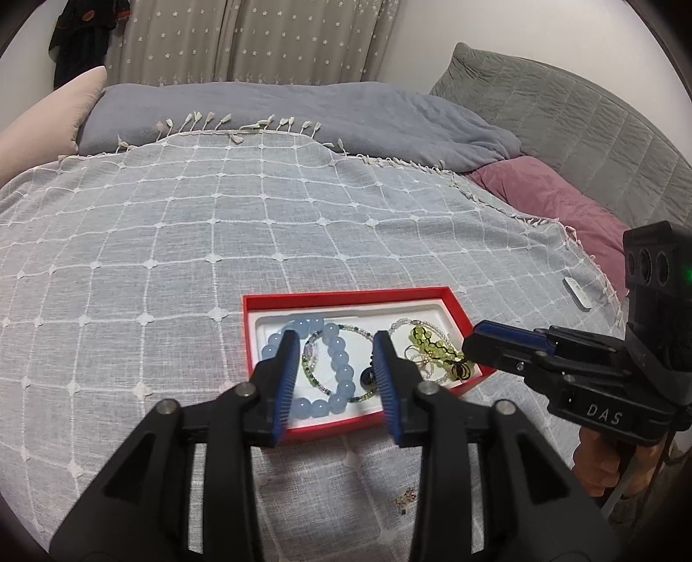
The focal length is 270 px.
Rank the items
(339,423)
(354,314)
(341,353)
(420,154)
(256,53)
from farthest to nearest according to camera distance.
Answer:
(256,53) → (420,154) → (354,314) → (341,353) → (339,423)

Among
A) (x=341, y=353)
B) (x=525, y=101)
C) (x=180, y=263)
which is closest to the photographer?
(x=341, y=353)

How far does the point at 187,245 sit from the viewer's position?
264 mm

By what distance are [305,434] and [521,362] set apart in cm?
12.3

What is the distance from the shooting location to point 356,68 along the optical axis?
67.85 inches

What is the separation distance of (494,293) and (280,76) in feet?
6.843

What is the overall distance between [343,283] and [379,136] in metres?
0.522

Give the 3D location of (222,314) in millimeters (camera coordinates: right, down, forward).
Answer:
(-97, 36, 216)

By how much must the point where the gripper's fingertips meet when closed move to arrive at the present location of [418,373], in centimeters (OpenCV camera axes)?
(3.0, 0.1, -4.4)

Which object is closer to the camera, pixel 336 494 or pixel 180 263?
pixel 336 494

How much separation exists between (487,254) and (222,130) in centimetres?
57.5

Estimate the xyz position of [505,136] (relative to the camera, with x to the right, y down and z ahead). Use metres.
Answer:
(0.660, -0.525, 0.777)

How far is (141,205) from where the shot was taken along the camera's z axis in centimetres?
29.5

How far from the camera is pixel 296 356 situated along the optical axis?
0.357ft

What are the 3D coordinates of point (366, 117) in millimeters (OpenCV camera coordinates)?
(106, -524, 791)

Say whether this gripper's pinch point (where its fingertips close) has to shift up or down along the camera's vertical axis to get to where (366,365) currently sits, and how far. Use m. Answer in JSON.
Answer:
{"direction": "down", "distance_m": 0.030}

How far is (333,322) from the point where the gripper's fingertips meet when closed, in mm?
61

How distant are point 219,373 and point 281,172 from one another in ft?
1.200

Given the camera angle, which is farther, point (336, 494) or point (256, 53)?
point (256, 53)

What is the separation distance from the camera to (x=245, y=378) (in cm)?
18.2

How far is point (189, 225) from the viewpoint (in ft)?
0.940

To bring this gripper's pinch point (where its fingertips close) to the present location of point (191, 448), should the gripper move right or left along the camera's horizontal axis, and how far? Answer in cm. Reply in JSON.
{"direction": "left", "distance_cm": 4.4}

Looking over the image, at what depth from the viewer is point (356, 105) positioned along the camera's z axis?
0.882 metres

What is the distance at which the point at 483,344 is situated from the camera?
0.429 ft

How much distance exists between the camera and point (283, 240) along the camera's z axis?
30.5 centimetres

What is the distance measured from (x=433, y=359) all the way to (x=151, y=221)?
348mm

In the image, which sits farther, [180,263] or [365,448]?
[180,263]
